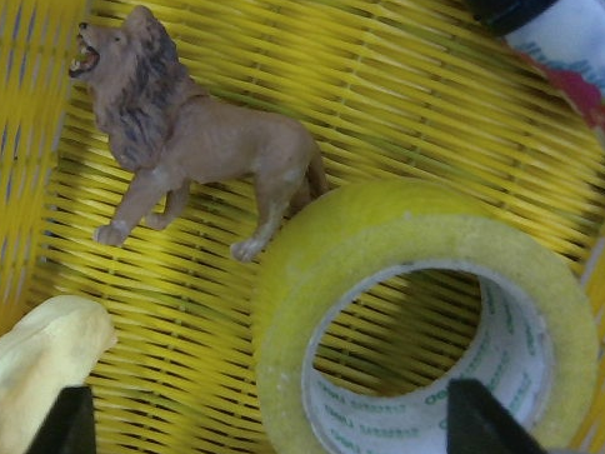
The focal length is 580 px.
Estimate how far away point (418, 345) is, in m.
0.243
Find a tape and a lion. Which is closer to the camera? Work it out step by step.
Tape: pixel (375, 232), depth ≈ 17.9 cm
Lion: pixel (173, 134), depth ≈ 20.2 cm
Compare the depths: 17.9 < 20.2
Closer to the camera: tape
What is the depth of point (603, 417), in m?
0.217
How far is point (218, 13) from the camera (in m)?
0.220
